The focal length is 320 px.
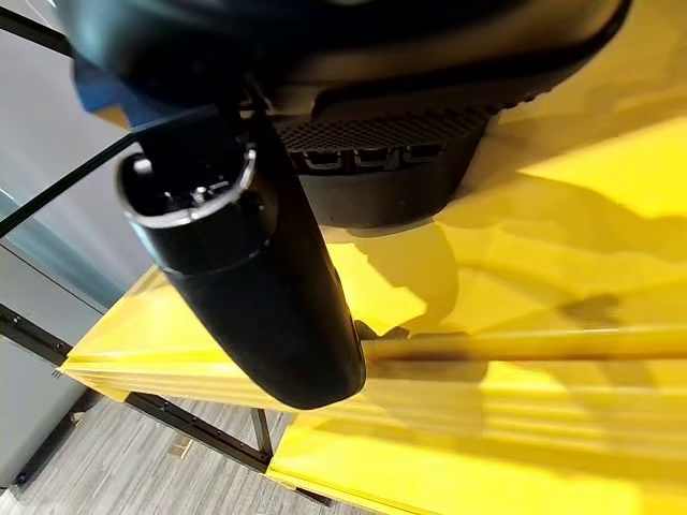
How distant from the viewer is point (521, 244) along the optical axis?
13.2 centimetres

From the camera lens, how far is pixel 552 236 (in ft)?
0.420

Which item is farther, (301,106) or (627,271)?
(627,271)

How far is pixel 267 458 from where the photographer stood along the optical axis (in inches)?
25.94

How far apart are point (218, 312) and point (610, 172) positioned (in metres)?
0.161

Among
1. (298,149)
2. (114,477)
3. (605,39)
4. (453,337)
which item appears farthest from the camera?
(114,477)

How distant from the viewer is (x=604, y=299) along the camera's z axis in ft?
0.336

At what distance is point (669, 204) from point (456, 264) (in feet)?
0.242

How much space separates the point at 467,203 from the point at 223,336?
13.6cm

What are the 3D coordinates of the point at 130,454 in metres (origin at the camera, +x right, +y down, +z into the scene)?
(-0.833, 0.743, 1.268)

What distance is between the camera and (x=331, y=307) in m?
0.071

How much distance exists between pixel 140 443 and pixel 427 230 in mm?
1592

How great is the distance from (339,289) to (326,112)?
37 mm

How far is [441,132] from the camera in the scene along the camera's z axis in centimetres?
6.8

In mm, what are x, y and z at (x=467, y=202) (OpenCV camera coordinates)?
(62, -32, 162)

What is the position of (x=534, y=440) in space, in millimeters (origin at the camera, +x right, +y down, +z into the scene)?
(61, 56, 104)

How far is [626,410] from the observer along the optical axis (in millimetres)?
88

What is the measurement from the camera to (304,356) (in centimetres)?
7.3

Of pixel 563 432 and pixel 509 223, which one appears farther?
pixel 509 223

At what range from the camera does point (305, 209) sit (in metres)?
0.063

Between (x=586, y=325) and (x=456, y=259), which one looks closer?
(x=586, y=325)

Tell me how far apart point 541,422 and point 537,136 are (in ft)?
0.474

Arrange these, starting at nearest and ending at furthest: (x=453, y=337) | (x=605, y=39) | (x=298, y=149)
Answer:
1. (x=605, y=39)
2. (x=298, y=149)
3. (x=453, y=337)
